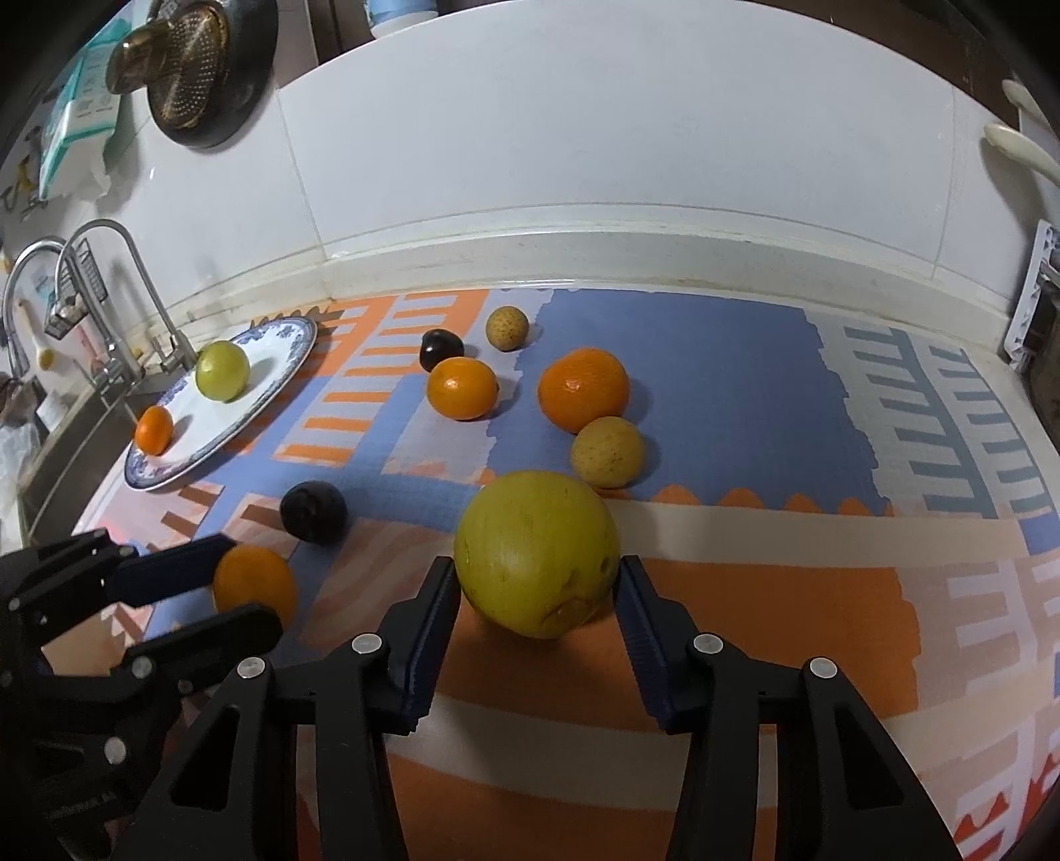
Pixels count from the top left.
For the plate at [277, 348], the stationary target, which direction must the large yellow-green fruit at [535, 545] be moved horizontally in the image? Left
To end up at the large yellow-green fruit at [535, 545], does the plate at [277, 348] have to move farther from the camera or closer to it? Closer
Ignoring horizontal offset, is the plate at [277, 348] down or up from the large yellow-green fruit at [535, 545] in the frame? Up
